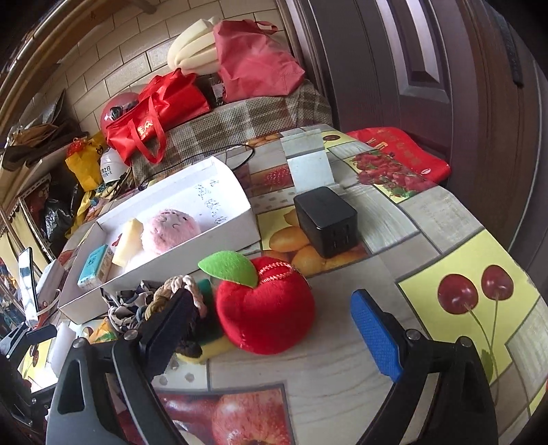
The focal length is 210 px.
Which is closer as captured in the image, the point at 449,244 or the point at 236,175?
the point at 449,244

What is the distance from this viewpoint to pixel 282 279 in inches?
5.03

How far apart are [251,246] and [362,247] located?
114 millimetres

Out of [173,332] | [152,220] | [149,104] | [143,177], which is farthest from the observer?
[143,177]

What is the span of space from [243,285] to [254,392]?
75mm

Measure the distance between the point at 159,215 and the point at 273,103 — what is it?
20.39 inches

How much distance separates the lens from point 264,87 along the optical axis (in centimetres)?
52.2

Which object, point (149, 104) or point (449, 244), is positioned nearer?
point (449, 244)

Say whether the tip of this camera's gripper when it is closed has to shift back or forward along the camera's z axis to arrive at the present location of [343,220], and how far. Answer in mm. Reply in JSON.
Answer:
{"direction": "forward", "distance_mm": 40}

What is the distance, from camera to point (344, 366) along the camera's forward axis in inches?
4.32

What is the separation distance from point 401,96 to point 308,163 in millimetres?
500

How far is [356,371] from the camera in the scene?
0.341ft

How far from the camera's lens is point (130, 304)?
6.11 inches

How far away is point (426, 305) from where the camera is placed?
4.67 inches

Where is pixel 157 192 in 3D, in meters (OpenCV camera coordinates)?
(-0.229, -0.079, 0.376)

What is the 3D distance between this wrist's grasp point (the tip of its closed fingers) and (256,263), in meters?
0.03

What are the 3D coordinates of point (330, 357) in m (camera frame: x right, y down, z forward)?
(0.039, 0.083, 0.118)

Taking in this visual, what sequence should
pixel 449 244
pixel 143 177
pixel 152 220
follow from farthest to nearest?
pixel 143 177, pixel 152 220, pixel 449 244

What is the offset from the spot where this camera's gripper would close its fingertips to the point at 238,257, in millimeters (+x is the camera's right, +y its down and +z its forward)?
(-24, -19, 11)

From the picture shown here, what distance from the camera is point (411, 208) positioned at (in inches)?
7.56

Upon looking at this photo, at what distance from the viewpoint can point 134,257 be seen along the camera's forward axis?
0.23 metres

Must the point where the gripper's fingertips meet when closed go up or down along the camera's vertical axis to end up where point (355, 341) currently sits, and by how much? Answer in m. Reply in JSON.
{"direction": "down", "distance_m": 0.037}

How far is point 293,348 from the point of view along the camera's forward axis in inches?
5.15

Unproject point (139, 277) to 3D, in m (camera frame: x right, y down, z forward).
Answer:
(-0.138, 0.047, 0.186)

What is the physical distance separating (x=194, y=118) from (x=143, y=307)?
678 mm

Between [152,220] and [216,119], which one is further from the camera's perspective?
[216,119]
